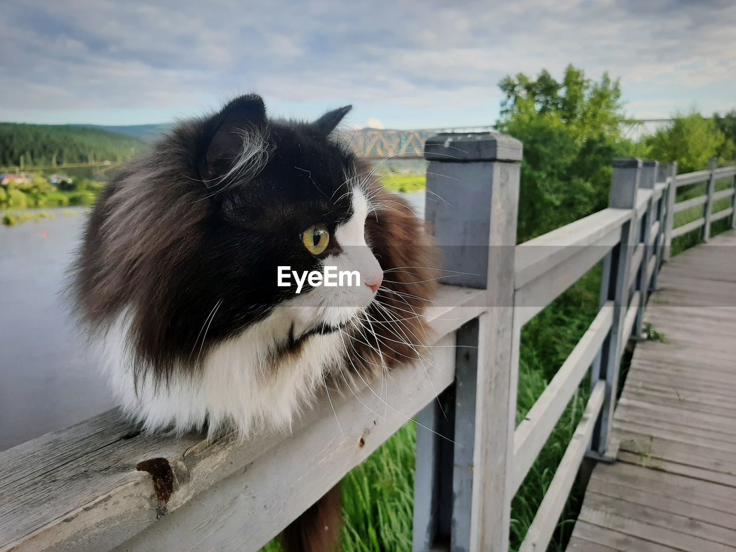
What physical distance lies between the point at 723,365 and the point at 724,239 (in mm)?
3980

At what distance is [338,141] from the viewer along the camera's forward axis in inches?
25.4

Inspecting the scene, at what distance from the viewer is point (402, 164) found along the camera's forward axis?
77 cm

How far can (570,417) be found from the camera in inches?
91.8

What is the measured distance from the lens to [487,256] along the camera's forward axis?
83 cm

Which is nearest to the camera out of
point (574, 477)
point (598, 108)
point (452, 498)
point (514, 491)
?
point (452, 498)

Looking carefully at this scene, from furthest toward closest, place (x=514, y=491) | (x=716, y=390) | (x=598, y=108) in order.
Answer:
(x=598, y=108)
(x=716, y=390)
(x=514, y=491)

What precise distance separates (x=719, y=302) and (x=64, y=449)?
4.28 m

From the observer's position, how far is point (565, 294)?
4.89 metres

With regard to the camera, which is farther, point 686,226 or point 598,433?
point 686,226

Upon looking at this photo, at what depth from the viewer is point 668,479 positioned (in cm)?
185

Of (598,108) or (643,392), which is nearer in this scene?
(643,392)

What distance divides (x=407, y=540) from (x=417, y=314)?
1063 millimetres

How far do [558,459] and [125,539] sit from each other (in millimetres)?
2133

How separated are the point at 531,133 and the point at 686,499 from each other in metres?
4.48

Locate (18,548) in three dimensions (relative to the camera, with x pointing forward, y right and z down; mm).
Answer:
(300, -208, 162)

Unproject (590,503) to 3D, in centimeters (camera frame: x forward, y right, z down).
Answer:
(174, 77, 78)

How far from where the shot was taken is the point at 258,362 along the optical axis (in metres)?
0.54

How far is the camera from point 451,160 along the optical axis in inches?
32.8

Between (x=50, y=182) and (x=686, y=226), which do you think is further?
(x=686, y=226)

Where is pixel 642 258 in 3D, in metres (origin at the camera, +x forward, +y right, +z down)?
(3.07, 1.67, -0.11)

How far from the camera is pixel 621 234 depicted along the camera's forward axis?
205 centimetres

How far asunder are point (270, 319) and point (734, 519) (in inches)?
72.4
